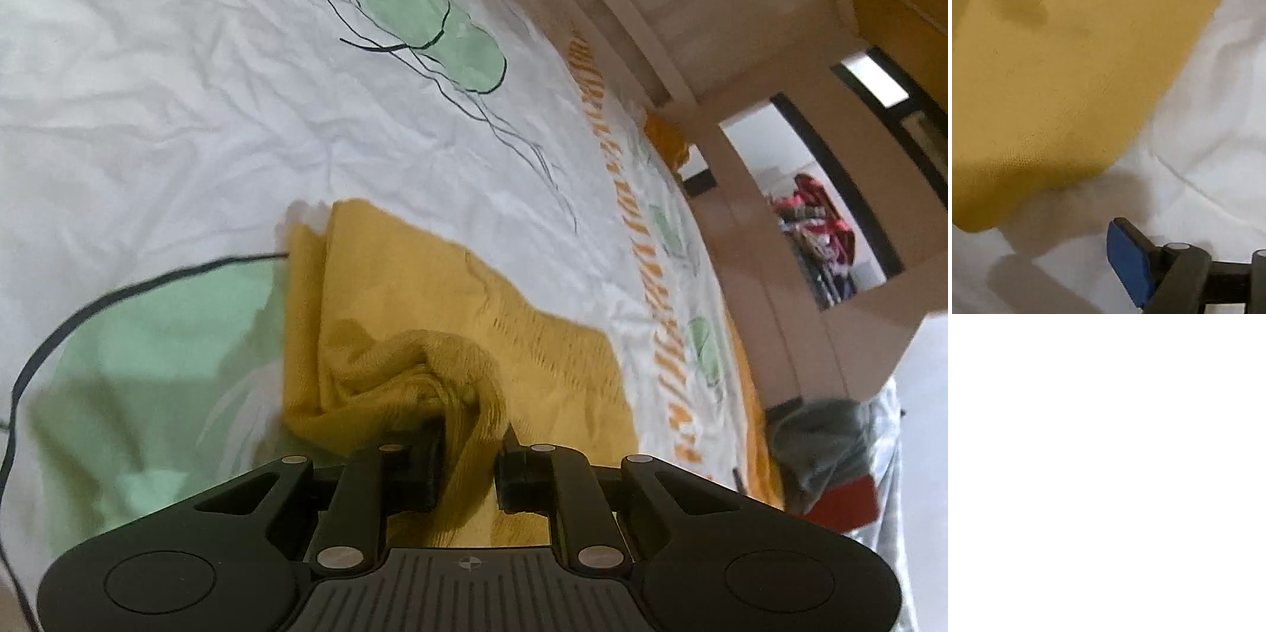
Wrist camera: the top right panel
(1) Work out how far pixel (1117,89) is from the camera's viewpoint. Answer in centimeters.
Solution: ~17.3 centimeters
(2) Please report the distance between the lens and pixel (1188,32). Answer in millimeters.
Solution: ~184 millimeters
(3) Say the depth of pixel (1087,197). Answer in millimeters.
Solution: ~174 millimeters
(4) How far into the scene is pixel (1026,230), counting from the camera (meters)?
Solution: ~0.169 meters
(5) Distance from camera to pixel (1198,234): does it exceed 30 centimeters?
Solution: no
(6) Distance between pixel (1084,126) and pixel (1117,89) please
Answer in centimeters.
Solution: ~2.2 centimeters
